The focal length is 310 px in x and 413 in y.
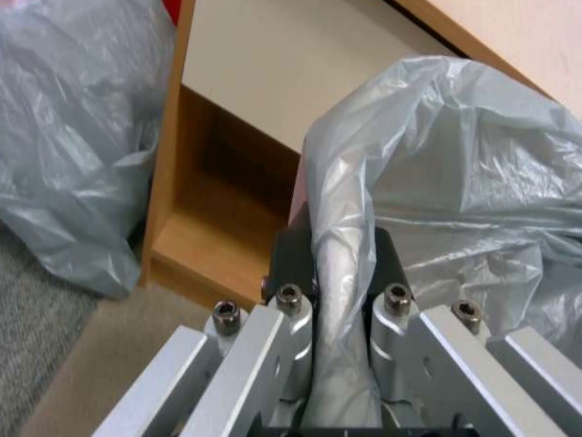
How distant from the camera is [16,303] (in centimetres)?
40.2

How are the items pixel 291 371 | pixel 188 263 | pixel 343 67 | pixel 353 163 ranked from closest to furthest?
pixel 291 371 < pixel 353 163 < pixel 343 67 < pixel 188 263

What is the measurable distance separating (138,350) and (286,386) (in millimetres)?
411

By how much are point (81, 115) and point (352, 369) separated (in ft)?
1.417

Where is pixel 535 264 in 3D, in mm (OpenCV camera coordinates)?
(131, 18, 164)

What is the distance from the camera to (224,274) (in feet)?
1.587

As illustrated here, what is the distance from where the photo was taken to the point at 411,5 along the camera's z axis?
0.876 ft

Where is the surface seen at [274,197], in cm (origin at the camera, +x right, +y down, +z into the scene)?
(-3.5, -3.3, 65.1)

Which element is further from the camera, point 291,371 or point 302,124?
point 302,124

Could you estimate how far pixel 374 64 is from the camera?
11.96 inches

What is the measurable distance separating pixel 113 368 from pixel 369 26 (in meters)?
0.428

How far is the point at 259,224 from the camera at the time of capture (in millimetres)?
585

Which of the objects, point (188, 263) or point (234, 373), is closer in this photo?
point (234, 373)

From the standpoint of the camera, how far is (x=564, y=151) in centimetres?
14.1

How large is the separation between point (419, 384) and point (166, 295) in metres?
0.474

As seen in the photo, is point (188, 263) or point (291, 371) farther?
point (188, 263)

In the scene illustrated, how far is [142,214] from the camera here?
46.7 centimetres

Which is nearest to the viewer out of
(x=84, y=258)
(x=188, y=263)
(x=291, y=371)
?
(x=291, y=371)

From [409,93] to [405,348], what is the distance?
0.243ft

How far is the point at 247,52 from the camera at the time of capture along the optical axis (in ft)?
1.032

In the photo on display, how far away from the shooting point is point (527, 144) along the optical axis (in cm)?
13.9

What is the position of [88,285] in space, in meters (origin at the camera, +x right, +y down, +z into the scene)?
(-0.271, 0.067, 0.421)

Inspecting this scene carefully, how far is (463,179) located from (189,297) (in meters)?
0.445
